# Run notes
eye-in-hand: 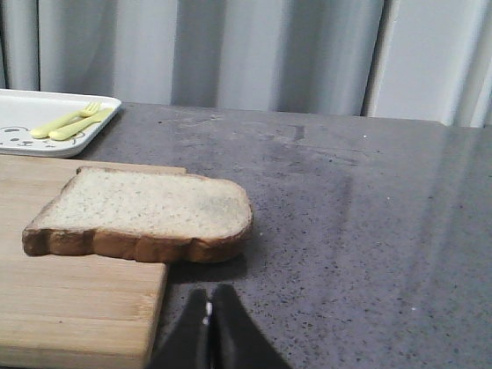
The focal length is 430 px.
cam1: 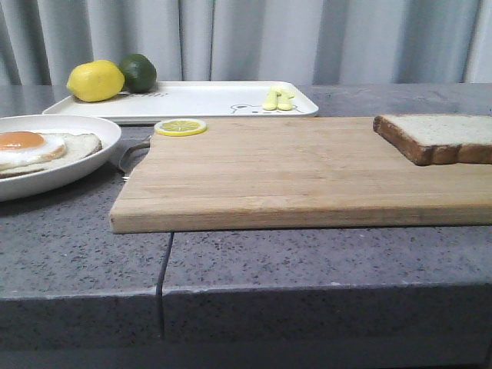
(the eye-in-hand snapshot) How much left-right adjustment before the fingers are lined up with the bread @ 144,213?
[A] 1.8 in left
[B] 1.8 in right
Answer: [A] 1.8 in left
